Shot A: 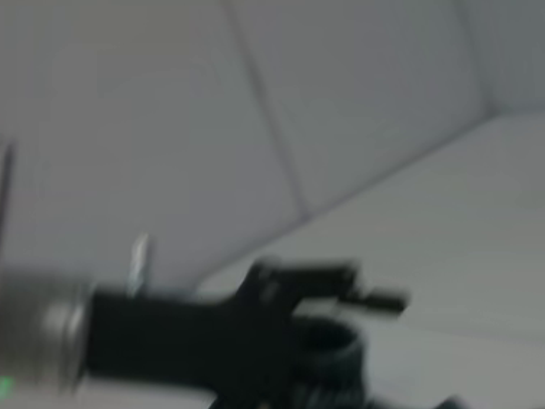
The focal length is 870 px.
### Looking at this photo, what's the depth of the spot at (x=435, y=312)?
The depth is 71.9cm.

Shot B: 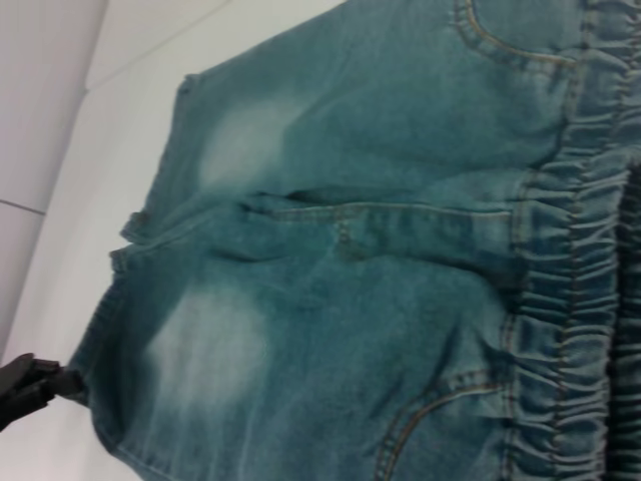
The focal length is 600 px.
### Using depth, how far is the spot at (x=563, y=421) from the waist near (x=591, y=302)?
The distance is about 5.0cm.

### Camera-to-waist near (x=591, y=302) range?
It's about 25.1cm away.

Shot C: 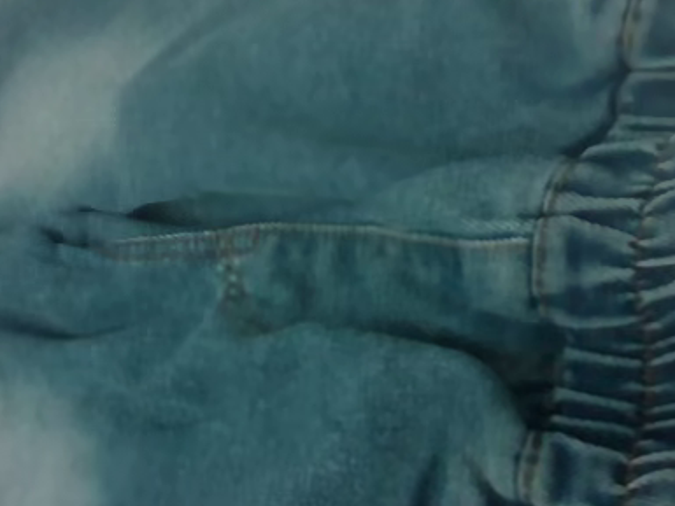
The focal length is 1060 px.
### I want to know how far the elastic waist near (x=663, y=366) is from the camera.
Its depth is about 23.5cm.

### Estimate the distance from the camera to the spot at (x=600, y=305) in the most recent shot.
The spot at (x=600, y=305) in the most recent shot sits about 24.7cm away.

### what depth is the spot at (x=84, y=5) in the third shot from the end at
Maybe 97.3cm.

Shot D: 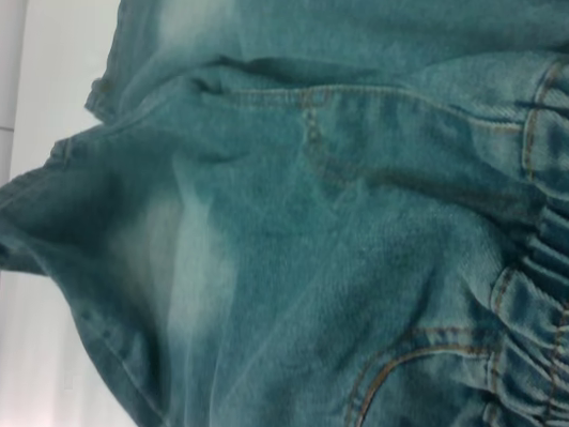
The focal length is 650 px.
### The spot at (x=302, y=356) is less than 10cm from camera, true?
No

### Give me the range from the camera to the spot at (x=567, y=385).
It's roughly 19.7cm from the lens.

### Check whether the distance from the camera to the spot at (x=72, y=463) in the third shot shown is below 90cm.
Yes

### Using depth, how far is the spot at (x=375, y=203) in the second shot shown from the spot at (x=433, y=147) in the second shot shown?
It comes to 4.9cm.

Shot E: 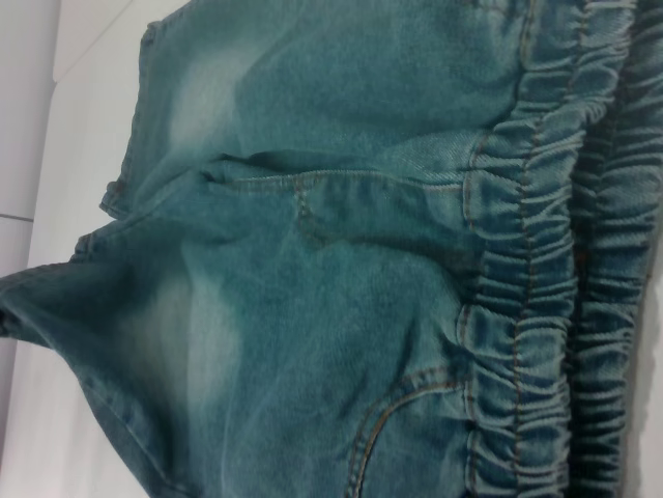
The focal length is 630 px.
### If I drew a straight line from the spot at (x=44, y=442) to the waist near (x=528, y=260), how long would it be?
65.4cm

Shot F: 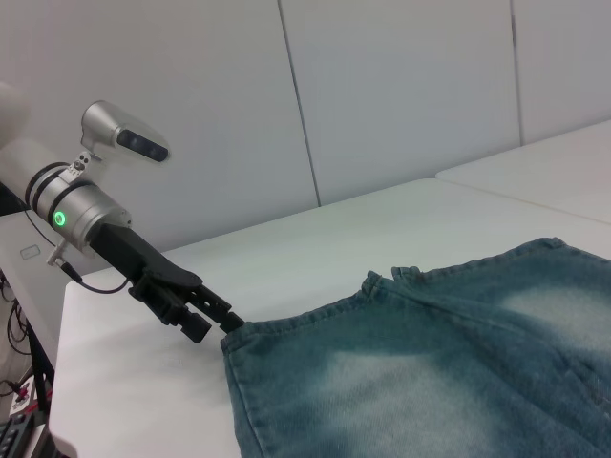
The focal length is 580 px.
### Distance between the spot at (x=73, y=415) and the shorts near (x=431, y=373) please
About 30.9cm.

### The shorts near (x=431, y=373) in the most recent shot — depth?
Roughly 43.6cm from the viewpoint.

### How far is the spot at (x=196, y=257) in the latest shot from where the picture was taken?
About 85.7cm.

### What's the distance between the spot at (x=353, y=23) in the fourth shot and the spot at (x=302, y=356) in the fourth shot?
roughly 14.9cm

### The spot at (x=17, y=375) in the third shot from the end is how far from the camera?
Roughly 74.2cm.

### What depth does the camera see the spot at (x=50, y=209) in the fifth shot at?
83.6cm or so.

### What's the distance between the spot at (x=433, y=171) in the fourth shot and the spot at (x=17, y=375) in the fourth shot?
roughly 64.0cm

